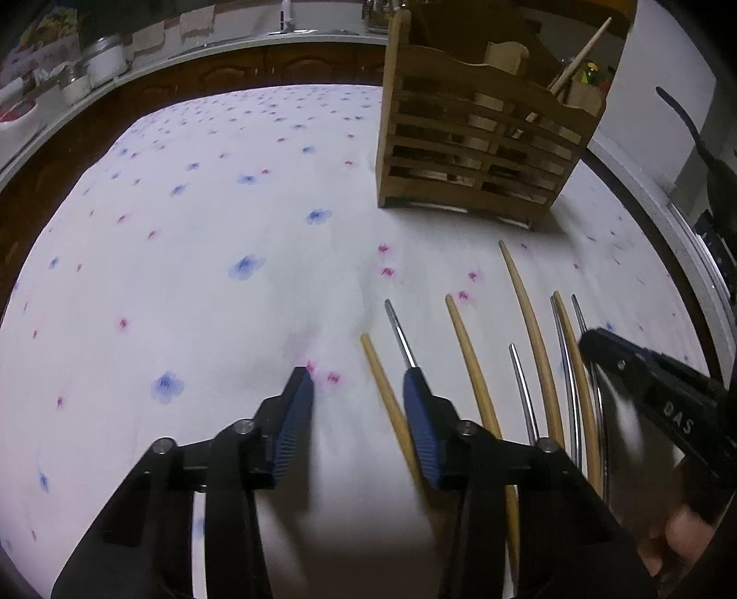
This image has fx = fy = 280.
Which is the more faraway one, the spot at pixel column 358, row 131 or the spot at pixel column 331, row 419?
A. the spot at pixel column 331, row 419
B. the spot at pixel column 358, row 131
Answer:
B. the spot at pixel column 358, row 131
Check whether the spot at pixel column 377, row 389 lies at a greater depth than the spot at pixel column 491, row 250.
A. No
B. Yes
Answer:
A. No
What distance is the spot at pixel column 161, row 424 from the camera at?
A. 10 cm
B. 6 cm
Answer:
A. 10 cm
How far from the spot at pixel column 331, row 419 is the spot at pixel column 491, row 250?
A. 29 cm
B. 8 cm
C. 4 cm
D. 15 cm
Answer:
D. 15 cm
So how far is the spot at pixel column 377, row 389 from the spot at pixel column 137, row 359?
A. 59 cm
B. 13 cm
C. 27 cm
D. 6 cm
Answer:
B. 13 cm
